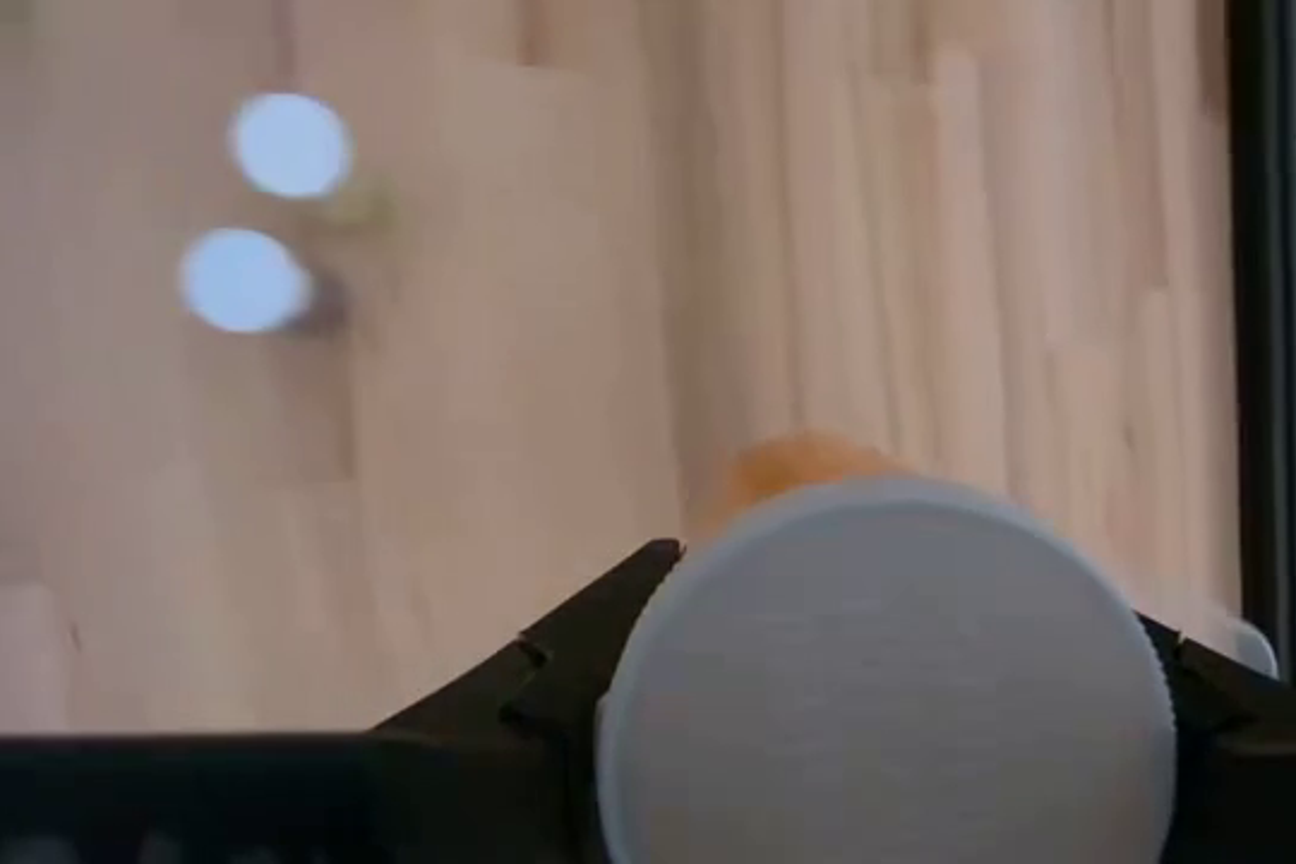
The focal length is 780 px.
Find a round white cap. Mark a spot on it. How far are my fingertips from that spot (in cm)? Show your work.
Where the fingertips would meet: at (835, 571), depth ~ 10.9 cm
Round white cap: at (891, 694), depth ~ 6.7 cm
Ahead = object depth - fingertip depth = 6.7 - 10.9 = -4.2 cm
Right of the fingertips ~ 0.1 cm
Down from the fingertips ~ 0.4 cm
Total distance = sqrt(ahead**2 + right**2 + down**2) = sqrt((-4.2)**2 + 0.1**2 + 0.4**2) = 4.2 cm
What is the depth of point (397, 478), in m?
0.27
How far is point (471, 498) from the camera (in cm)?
27.8
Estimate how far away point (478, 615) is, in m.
0.28
